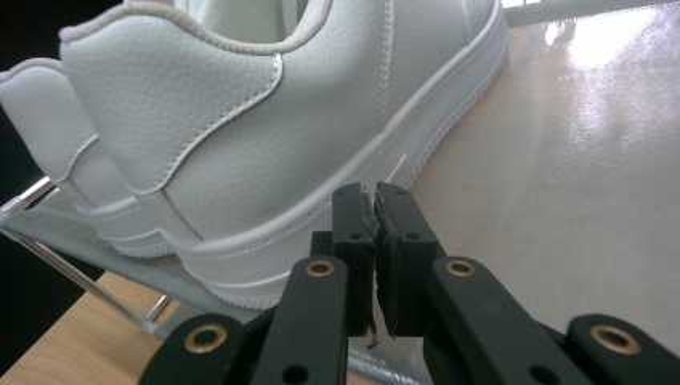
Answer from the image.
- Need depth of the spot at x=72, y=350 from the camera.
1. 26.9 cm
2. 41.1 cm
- 2
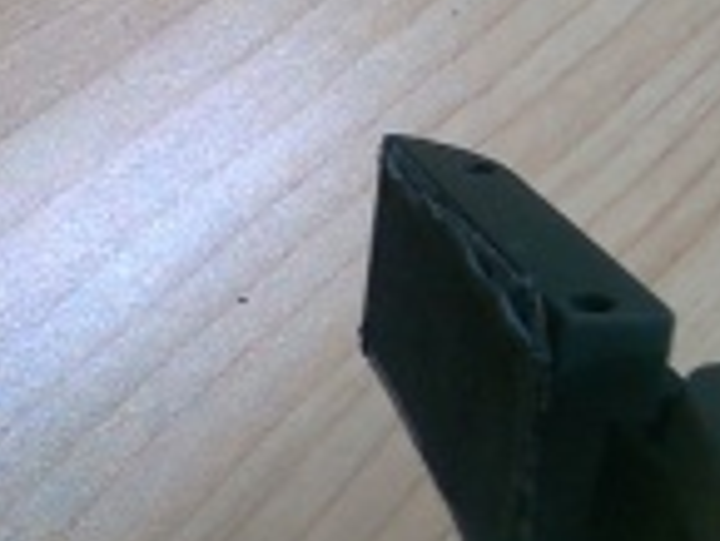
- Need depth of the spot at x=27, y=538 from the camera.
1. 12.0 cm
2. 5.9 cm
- 1
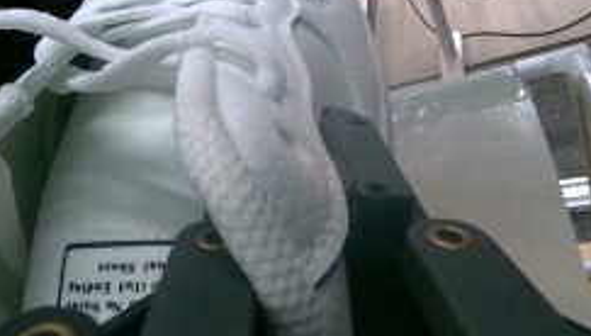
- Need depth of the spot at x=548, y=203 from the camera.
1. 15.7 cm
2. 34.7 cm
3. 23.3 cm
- 3
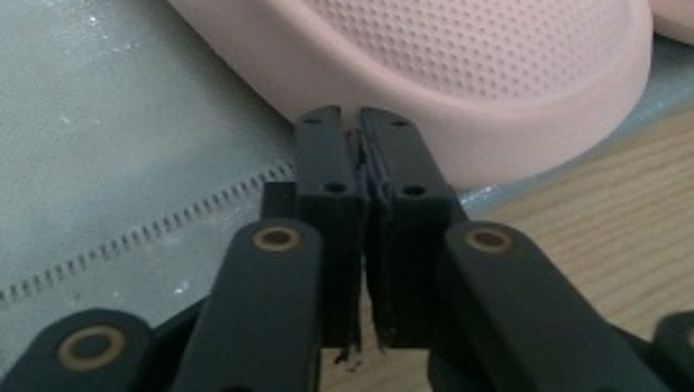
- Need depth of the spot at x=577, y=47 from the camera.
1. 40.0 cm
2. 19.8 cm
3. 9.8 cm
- 3
